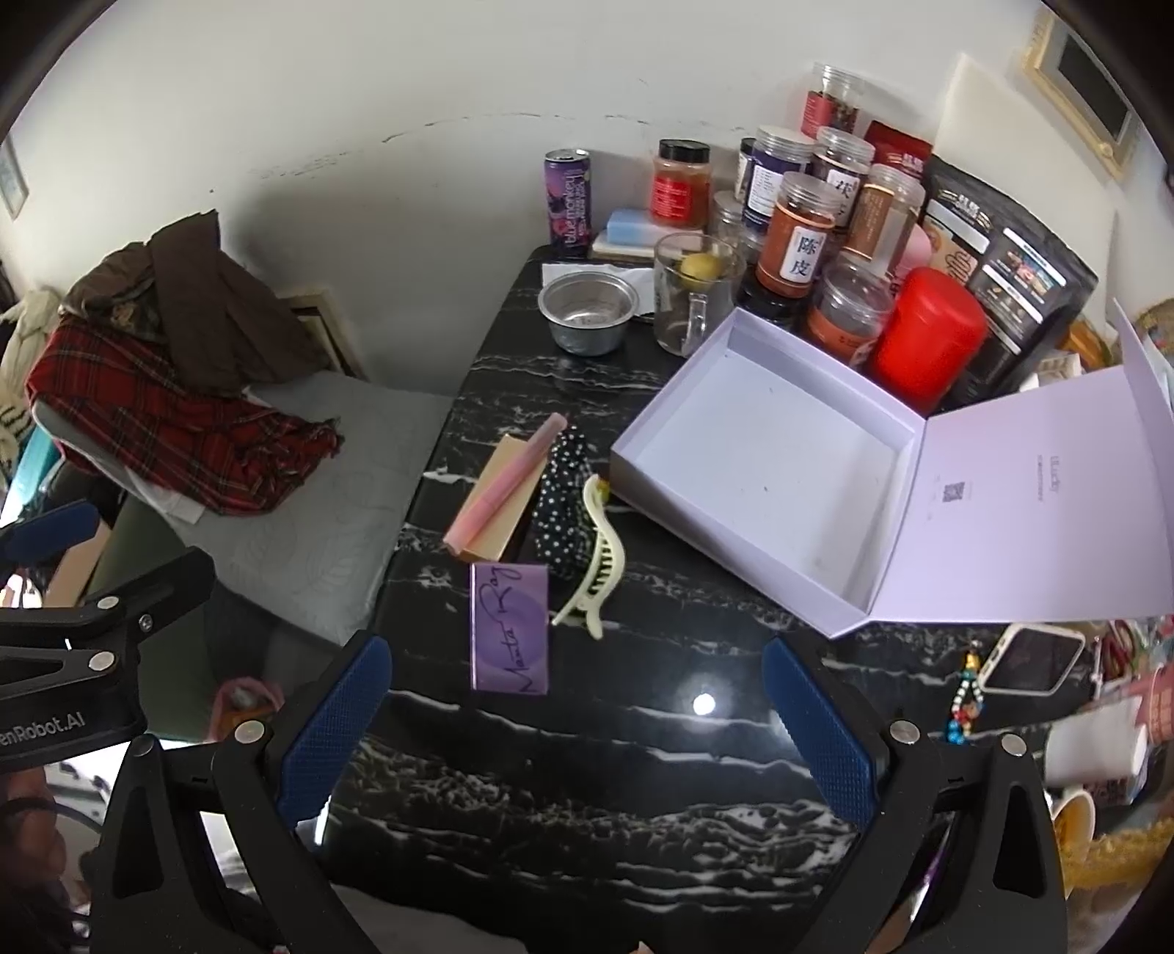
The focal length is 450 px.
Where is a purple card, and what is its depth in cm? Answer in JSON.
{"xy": [507, 594], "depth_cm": 28.8}
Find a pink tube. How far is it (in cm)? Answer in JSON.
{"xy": [467, 525], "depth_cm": 30.5}
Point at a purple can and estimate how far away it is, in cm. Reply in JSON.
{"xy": [569, 166], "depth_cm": 42.4}
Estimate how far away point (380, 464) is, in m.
0.728
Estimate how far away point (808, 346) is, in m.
0.374
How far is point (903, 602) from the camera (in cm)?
23.4
